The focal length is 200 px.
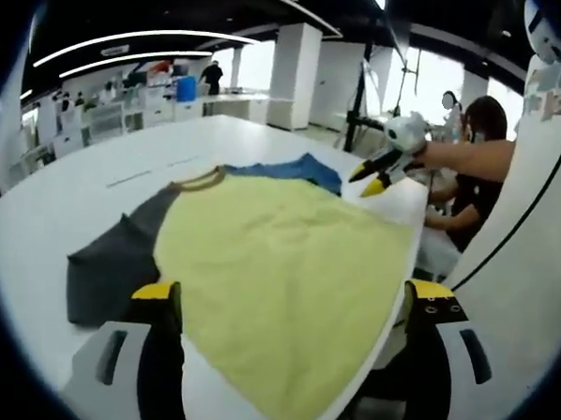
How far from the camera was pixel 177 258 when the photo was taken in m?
0.231

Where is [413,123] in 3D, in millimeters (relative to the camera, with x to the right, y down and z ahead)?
(243, -158, 281)

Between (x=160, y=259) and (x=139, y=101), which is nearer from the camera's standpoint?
(x=160, y=259)

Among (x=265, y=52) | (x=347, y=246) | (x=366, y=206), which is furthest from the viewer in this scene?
(x=265, y=52)

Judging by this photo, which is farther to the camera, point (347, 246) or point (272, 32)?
point (272, 32)

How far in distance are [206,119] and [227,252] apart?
0.978 meters

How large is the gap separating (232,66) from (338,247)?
676.0 centimetres

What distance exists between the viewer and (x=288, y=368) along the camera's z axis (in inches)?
5.54

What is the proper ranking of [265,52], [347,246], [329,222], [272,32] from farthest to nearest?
[265,52]
[272,32]
[329,222]
[347,246]

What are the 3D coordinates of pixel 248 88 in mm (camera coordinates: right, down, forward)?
(-952, -3365, 4775)

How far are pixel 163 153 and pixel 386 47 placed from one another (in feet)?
16.318

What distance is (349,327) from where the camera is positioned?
0.179 metres

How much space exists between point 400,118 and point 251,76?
586.2 centimetres

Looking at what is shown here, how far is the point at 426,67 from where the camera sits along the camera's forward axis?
2412 mm

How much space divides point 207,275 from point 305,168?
367 millimetres

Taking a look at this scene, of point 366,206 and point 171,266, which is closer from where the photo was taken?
point 171,266

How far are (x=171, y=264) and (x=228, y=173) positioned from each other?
0.265 m

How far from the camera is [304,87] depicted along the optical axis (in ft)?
12.309

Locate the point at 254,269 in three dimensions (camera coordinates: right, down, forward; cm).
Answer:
(-3.2, 7.3, 23.8)

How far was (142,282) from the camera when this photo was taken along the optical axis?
0.188 metres

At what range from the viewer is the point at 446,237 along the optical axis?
62.3 centimetres

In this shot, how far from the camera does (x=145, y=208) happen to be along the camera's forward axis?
0.989ft

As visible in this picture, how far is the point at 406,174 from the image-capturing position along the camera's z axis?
33.5cm
